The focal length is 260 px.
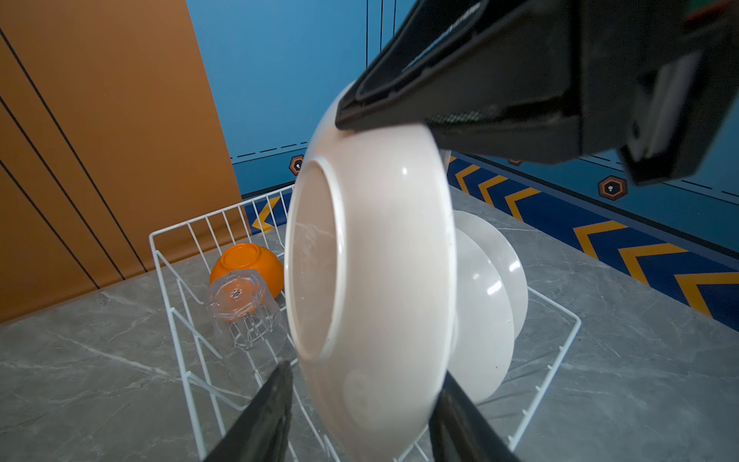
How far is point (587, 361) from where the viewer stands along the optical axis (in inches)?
13.71

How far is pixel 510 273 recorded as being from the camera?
0.28 metres

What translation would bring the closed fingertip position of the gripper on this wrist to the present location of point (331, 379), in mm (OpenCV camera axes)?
(-11, 6, 9)

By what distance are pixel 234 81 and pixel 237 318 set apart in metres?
0.38

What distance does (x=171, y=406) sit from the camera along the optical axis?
30.8cm

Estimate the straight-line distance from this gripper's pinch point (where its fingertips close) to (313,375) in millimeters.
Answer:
31

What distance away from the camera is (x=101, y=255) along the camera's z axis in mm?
456

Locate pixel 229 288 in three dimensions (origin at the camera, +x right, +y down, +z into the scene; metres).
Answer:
(-0.152, 0.066, 0.300)

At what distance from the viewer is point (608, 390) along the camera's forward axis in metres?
0.32

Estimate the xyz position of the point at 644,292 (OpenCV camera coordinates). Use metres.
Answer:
(0.481, 0.105, 0.438)

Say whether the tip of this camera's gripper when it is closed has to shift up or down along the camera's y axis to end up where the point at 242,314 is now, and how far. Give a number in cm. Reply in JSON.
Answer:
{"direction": "down", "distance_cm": 3.7}

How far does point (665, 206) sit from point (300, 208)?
2.130 feet

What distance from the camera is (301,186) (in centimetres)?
14.6

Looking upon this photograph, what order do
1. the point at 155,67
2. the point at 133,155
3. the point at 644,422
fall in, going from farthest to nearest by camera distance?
the point at 133,155
the point at 155,67
the point at 644,422

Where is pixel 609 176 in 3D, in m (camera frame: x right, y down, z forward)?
(0.489, -0.091, 0.507)

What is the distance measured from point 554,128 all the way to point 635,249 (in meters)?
0.66

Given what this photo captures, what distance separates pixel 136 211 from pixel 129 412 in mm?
302

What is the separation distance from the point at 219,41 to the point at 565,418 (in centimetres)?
68.1

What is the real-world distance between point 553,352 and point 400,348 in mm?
398

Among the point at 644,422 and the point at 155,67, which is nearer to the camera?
the point at 644,422

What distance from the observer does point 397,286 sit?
81 millimetres

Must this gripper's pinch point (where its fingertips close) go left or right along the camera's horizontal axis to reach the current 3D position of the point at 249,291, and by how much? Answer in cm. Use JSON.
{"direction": "left", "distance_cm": 12.6}

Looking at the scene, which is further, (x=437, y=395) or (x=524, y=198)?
(x=524, y=198)

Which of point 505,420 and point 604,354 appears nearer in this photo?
point 505,420

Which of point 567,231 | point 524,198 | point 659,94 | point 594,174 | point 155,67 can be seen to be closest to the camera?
point 659,94

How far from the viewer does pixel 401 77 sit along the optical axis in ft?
0.27

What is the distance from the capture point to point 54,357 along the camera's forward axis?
0.35 meters
